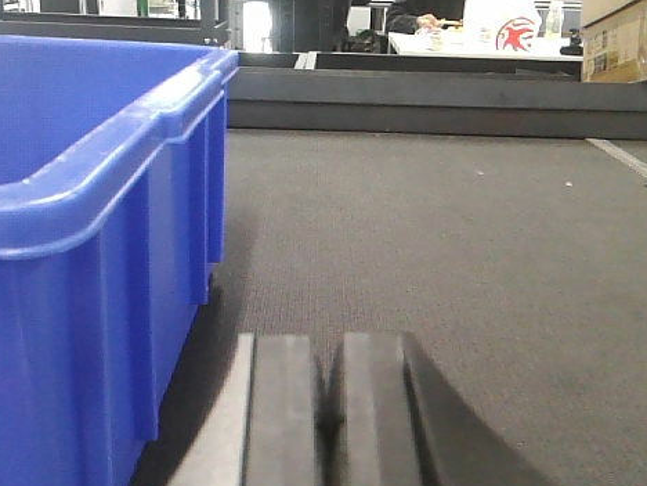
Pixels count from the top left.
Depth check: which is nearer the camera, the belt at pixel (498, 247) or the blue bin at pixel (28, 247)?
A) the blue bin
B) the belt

A) the blue bin

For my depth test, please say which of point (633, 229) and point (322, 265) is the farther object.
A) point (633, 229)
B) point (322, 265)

A) point (633, 229)

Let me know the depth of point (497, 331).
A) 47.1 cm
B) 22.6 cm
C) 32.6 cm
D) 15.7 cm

A) 47.1 cm

